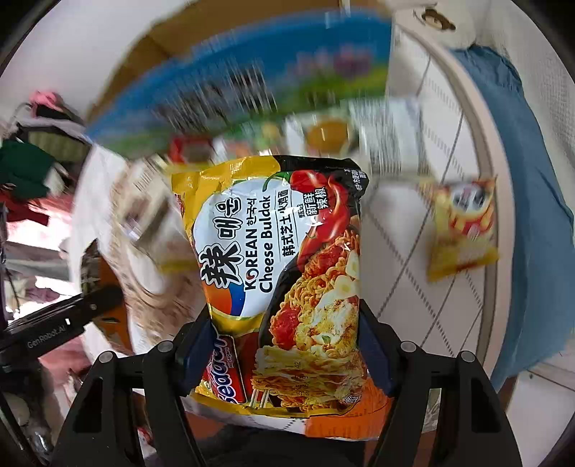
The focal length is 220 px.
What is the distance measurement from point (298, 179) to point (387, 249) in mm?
106

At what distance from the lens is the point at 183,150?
0.22 metres

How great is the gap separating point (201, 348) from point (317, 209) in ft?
0.25

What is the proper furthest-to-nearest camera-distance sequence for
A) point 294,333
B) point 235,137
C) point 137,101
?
point 235,137
point 137,101
point 294,333

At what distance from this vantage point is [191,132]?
0.21m

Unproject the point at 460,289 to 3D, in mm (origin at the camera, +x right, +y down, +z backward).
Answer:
(154, 40, -148)

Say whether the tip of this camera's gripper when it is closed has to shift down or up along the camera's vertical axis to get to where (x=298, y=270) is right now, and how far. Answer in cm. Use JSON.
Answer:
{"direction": "up", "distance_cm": 2.6}

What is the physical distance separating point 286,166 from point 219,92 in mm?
127

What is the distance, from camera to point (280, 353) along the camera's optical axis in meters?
0.09

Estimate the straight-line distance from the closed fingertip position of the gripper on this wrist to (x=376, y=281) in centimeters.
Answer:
8.0

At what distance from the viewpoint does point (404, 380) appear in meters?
0.05

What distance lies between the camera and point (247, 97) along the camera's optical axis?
0.553 ft

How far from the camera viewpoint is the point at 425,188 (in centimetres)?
15.8

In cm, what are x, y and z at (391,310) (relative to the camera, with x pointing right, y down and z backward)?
(8.6, 5.4, -16.3)

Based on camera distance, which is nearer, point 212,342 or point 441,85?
point 212,342

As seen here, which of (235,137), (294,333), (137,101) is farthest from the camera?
(235,137)

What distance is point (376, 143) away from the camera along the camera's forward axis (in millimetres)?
171

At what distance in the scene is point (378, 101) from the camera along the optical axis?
0.550 feet

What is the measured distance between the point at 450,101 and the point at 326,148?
16.1 centimetres

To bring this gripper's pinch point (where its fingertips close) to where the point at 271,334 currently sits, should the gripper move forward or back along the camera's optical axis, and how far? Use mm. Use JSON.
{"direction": "back", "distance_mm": 37}

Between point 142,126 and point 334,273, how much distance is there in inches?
9.46

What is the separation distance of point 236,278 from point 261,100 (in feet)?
0.55

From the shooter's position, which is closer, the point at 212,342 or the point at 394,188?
the point at 212,342

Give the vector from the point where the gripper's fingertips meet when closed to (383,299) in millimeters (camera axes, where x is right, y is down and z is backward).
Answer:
(78, 8, -35)

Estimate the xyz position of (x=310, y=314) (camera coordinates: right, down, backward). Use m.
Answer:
(0.010, 0.030, -0.091)

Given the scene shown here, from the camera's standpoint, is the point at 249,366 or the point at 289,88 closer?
the point at 249,366

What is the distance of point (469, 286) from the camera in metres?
0.15
